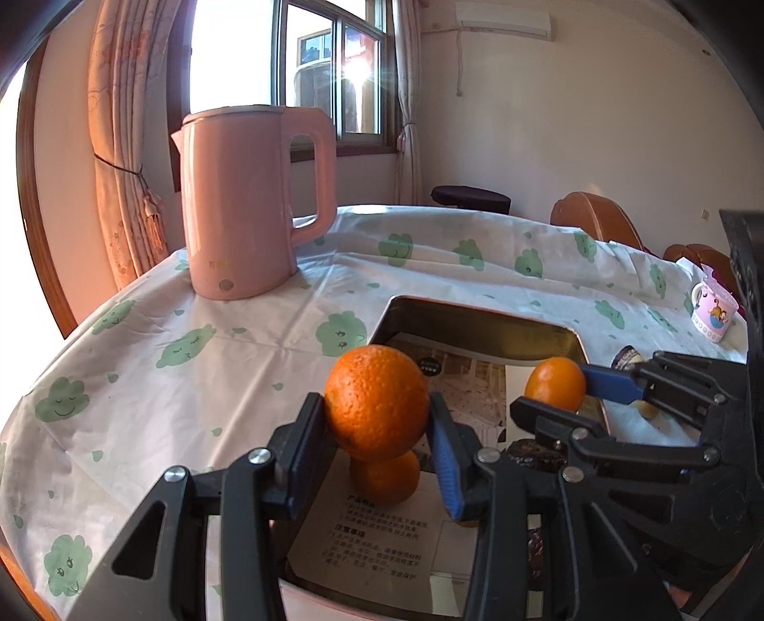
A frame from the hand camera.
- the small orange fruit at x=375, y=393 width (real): 0.04m.
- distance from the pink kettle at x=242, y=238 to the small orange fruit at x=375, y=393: 0.26m.
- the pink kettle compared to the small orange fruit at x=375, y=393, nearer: The small orange fruit.
